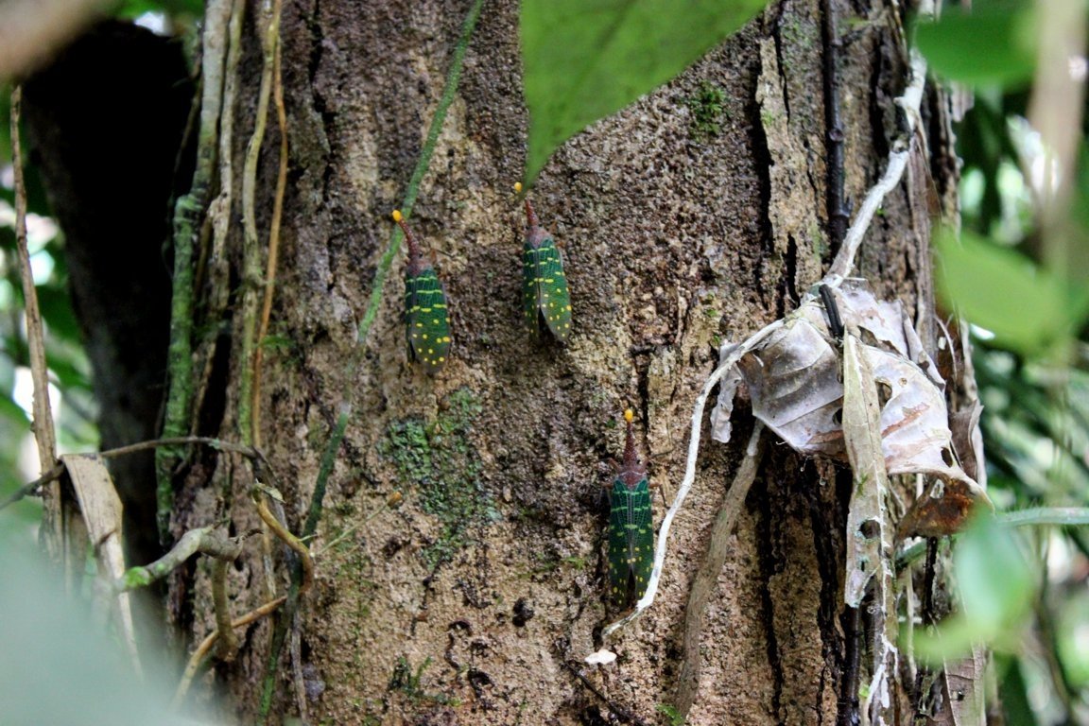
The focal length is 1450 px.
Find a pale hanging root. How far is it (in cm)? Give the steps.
Pixel: (750, 343)
Endpoints: (601, 634), (924, 60)
Size in the image = sqrt((924 - 601)^2 + (634 - 60)^2) = 659 px
True size ≈ 17.5 cm
Depth = focal length * true size / size in the image = 1450 * 17.5 / 659 = 38.5 cm
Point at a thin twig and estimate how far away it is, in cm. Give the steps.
Pixel: (34, 344)
Endpoints: (11, 93), (57, 560)
Size in the image = sqrt((57 - 11)^2 + (560 - 93)^2) = 469 px
True size ≈ 12.3 cm
Depth = focal length * true size / size in the image = 1450 * 12.3 / 469 = 38.0 cm
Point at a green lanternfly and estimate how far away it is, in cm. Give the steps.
Pixel: (630, 526)
Endpoints: (629, 602), (630, 410)
Size in the image = sqrt((630 - 629)^2 + (602 - 410)^2) = 192 px
True size ≈ 4.7 cm
Depth = focal length * true size / size in the image = 1450 * 4.7 / 192 = 35.5 cm
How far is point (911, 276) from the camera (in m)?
0.410
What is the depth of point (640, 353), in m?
0.370
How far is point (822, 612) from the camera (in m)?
0.365
